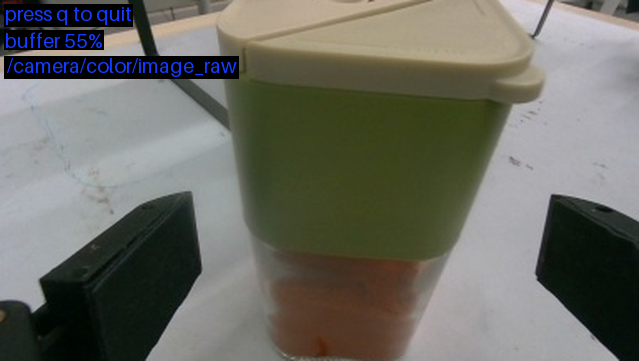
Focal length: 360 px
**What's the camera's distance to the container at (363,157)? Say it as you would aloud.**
Seventy-one millimetres.

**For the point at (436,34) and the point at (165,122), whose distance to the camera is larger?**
The point at (165,122).

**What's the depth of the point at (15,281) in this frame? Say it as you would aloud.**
One hundred sixty-seven millimetres.

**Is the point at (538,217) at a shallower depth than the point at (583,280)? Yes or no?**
No.

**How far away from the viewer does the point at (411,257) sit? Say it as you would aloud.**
Ninety millimetres.

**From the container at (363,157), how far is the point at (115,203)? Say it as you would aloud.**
One hundred eighty-two millimetres.

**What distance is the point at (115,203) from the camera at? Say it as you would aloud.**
Two hundred four millimetres.

